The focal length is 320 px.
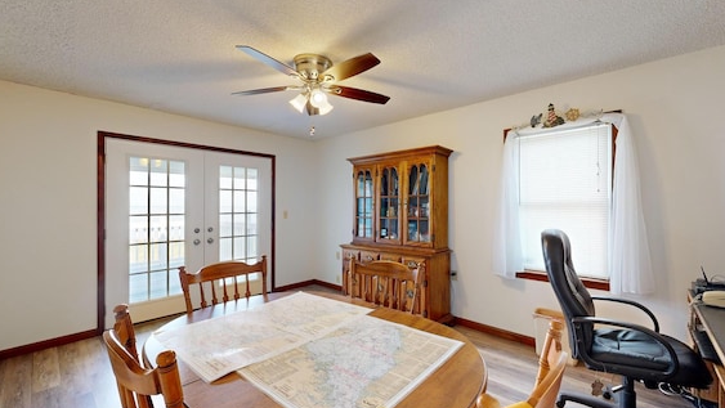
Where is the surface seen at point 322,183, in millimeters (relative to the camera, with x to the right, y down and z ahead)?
(-592, -313, 4945)

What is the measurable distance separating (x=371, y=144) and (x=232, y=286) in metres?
2.45

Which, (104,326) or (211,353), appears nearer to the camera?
(211,353)

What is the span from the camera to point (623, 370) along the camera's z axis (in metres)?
1.60

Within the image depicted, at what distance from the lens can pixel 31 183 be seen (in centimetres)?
289

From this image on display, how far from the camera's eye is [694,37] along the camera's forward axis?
1.90 metres

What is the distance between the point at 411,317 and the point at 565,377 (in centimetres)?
163

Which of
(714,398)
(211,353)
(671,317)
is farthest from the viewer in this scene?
(671,317)

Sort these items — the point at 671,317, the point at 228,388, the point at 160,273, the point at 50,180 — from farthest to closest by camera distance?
the point at 160,273 → the point at 50,180 → the point at 671,317 → the point at 228,388

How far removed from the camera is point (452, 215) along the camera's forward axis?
133 inches

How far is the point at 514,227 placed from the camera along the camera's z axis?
2874 mm

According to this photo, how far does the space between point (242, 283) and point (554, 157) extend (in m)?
3.69

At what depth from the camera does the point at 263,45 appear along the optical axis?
2.08 m

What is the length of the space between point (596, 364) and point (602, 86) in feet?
6.67

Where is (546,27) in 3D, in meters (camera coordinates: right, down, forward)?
(1.07, -1.02, 1.83)

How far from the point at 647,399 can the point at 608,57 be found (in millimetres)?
2295

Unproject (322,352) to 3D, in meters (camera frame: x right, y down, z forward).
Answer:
(-0.15, 0.55, 1.22)

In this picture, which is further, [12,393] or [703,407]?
[12,393]

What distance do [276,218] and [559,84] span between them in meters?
3.62

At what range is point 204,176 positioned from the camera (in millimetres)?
3850

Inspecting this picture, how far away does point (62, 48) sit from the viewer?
2178mm

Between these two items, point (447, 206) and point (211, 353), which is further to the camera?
point (447, 206)

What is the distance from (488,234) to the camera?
10.2 feet
